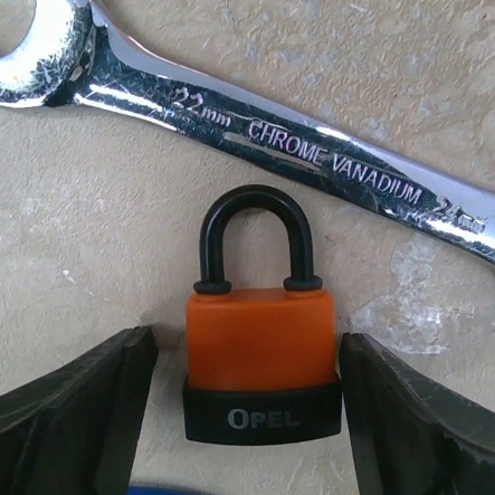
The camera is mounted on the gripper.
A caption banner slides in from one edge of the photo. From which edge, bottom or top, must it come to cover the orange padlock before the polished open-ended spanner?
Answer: bottom
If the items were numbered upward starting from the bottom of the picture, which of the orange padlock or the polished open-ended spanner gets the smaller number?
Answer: the orange padlock
